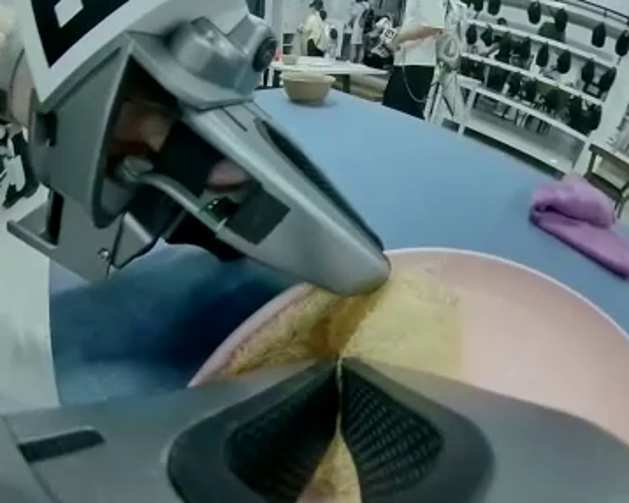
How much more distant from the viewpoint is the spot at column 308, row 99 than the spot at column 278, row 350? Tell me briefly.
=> Something like 34.5 cm.
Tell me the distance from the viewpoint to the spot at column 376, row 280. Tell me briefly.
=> 12.0 cm or so.
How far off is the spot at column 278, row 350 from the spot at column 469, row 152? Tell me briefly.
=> About 40.9 cm.
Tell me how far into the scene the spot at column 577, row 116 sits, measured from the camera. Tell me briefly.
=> I'd say 177.1 cm.
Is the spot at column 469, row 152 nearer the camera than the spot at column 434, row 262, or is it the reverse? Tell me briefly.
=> Should be the spot at column 434, row 262.
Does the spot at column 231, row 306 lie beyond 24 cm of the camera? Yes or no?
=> no
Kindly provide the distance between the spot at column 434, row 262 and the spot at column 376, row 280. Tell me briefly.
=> Roughly 4.3 cm in a straight line.
